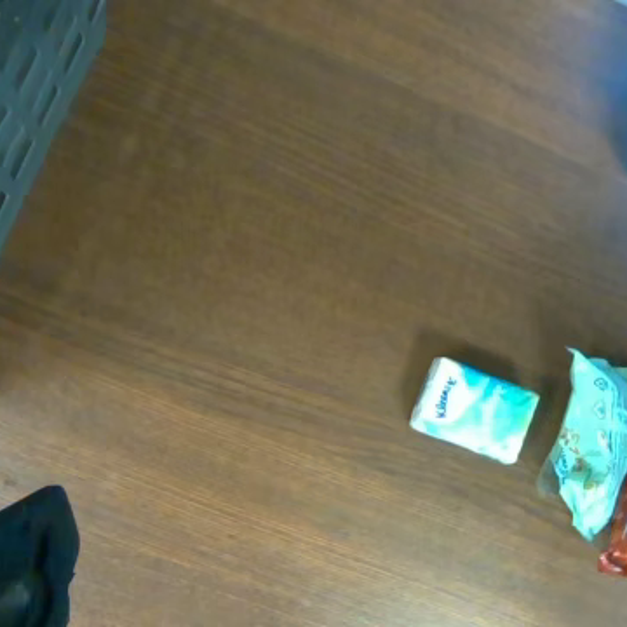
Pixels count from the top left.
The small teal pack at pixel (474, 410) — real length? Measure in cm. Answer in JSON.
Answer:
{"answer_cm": 7.4}
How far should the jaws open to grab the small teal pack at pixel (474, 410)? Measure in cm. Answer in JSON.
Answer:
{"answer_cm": 5.1}
